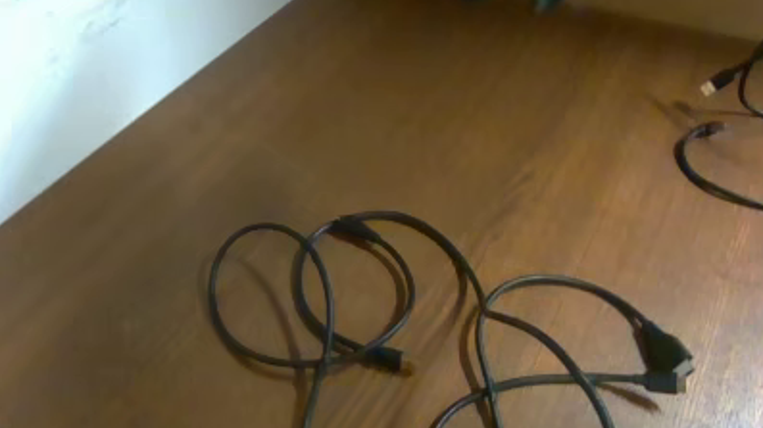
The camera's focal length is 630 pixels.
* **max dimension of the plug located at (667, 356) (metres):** 0.05
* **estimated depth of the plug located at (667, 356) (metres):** 0.46
